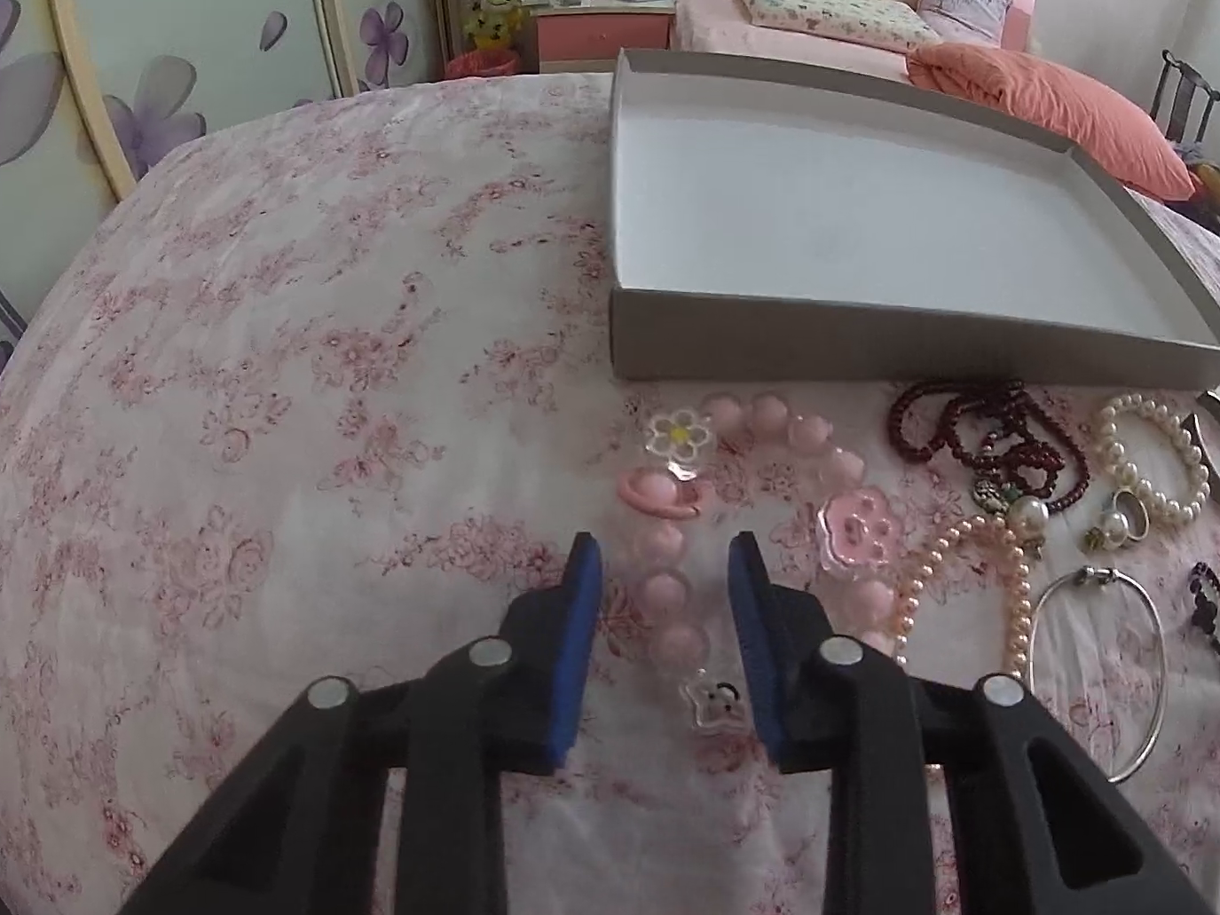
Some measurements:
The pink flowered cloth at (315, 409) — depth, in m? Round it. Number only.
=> 0.14
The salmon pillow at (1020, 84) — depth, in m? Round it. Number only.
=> 0.80
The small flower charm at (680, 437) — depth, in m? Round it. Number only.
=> 0.15
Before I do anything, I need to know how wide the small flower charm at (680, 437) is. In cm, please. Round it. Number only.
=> 2
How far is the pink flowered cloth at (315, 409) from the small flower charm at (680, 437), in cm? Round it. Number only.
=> 11
